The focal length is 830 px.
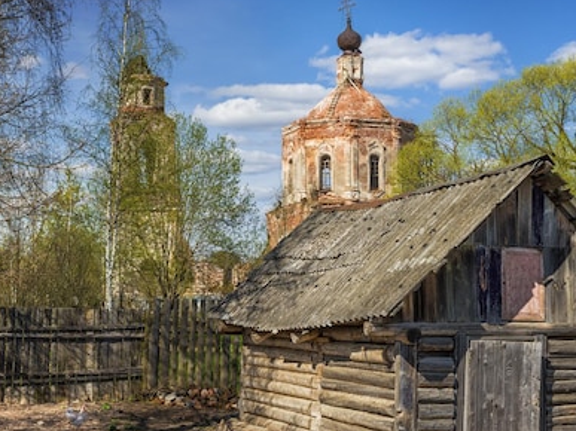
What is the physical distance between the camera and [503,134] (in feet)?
107

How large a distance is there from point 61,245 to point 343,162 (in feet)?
75.6

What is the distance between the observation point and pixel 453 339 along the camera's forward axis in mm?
11406

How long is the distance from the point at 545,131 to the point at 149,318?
61.0 feet

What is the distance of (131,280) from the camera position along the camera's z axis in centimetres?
2592

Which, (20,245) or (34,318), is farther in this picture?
(20,245)

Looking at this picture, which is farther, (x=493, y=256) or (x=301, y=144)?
(x=301, y=144)

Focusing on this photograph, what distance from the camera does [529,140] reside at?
31811mm

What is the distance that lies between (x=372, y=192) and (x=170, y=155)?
21.6 metres

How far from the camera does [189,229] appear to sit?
86.6ft

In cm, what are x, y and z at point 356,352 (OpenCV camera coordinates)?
(99, 200, 1200)

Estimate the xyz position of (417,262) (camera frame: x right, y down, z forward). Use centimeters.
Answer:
(179, 65, 1150)

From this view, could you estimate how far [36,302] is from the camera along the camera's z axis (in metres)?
24.1

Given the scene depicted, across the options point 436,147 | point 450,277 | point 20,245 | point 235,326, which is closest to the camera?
point 450,277

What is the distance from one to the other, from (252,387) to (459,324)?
537cm

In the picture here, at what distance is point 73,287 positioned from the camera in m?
25.2

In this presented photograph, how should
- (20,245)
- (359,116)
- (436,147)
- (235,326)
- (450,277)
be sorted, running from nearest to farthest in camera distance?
(450,277)
(235,326)
(20,245)
(436,147)
(359,116)

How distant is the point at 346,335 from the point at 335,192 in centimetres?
3340

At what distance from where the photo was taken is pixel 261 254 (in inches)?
1126

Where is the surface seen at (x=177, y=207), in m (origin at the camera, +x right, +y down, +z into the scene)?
(-3.43, -0.25, 25.65)

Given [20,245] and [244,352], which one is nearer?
[244,352]

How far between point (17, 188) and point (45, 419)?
6848 millimetres

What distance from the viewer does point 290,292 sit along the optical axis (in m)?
14.6
